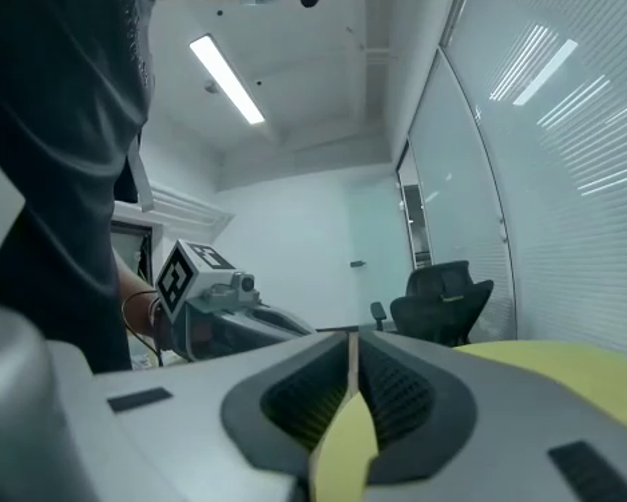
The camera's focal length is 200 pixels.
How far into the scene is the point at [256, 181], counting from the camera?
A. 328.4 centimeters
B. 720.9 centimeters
A. 328.4 centimeters
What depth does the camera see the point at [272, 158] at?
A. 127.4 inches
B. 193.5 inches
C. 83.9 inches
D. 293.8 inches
A. 127.4 inches
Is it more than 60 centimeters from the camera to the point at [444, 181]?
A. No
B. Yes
B. Yes
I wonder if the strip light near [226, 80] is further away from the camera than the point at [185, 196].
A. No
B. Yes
A. No
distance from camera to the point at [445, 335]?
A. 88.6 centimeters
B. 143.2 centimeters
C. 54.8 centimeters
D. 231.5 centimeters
A. 88.6 centimeters
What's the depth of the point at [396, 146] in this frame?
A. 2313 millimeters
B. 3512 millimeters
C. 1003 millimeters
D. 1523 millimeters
A. 2313 millimeters
